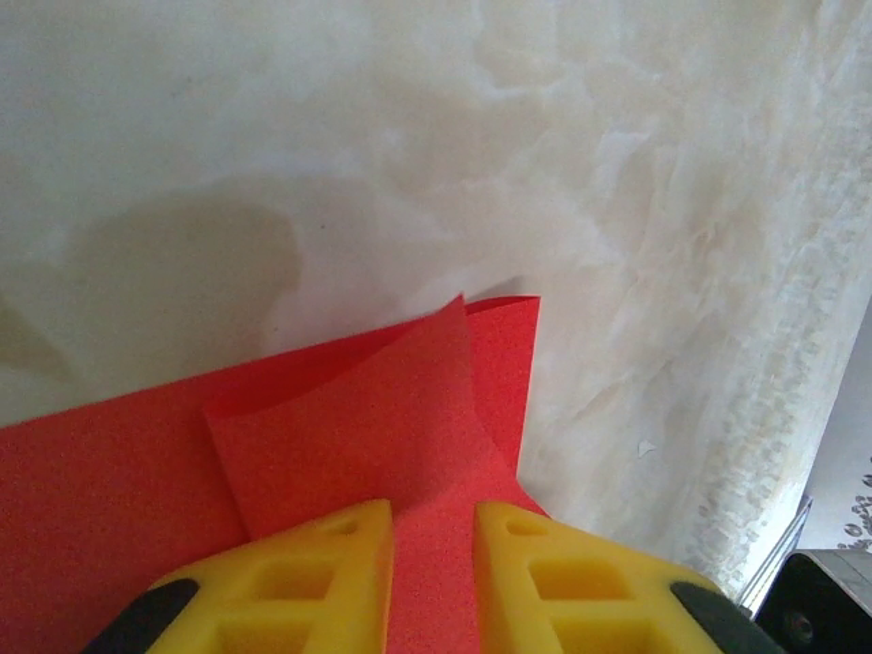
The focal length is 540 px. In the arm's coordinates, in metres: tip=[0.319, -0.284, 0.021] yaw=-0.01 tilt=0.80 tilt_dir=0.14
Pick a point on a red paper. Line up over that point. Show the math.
Red paper: pixel (354, 436)
Spot straight below the gripper: (414, 515)
Offset right in the image: about -0.012 m
Offset up in the image: about 0.022 m
Image right, in the arm's axes = (cos(yaw), sin(yaw)) = (cos(-0.01), sin(-0.01)) = (1.000, -0.010)
Image up, in the arm's axes = (-sin(yaw), cos(yaw)) = (0.010, 1.000)
Move = offset right * image right + offset up * image up = -0.012 * (1.000, -0.010) + 0.022 * (0.010, 1.000) = (-0.012, 0.022) m
New position = tip + move = (0.319, -0.284) + (-0.012, 0.022) = (0.307, -0.262) m
Distance to move = sqrt((-0.012)^2 + 0.022^2) = 0.025 m
Lined up to begin with (within 0.02 m)? 0.025 >= 0.02, so no
